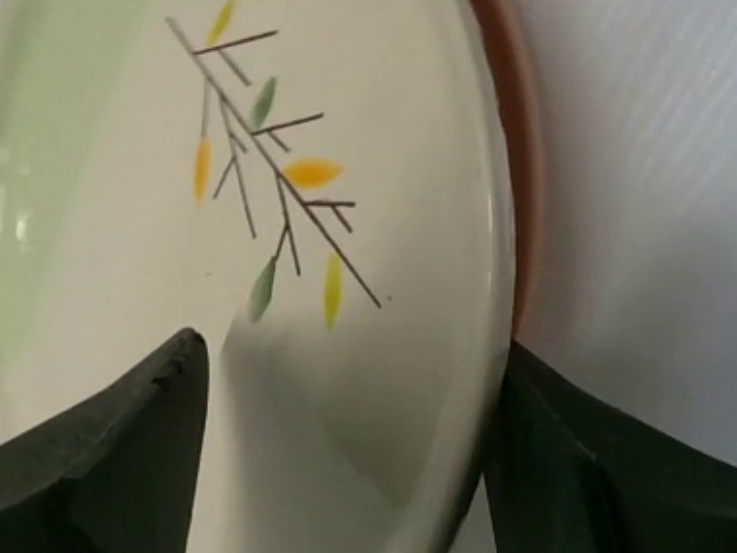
| front-most of the point at x=256, y=456, the point at x=410, y=123 | The point at x=410, y=123. |
| the point at x=580, y=361 to the pale pink plate at pixel x=511, y=90 dist | 5.7 cm. |
| lens-to-pale pink plate at pixel x=511, y=90 distance | 15.6 cm. |
| sensor-to-point at x=384, y=534 distance | 14.7 cm. |
| the point at x=580, y=361 depth | 15.7 cm. |
